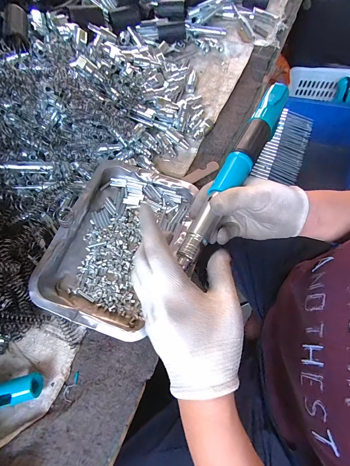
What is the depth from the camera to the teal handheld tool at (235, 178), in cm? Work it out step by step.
Edges: (286, 85), (180, 265)
Actual span parallel to the image plane: about 25.0 cm
Span in pixels = sqrt((286 - 180)^2 + (265 - 85)^2) = 209 px
Focal length: about 250 px
Depth = focal length * actual span / span in pixels = 250 * 25.0 / 209 = 29.9 cm
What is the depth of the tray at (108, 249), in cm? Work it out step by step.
Edges: (143, 169), (81, 325)
Actual span parallel to the image plane: about 25.7 cm
Span in pixels = sqrt((143 - 81)^2 + (325 - 169)^2) = 168 px
Depth = focal length * actual span / span in pixels = 250 * 25.7 / 168 = 38.2 cm
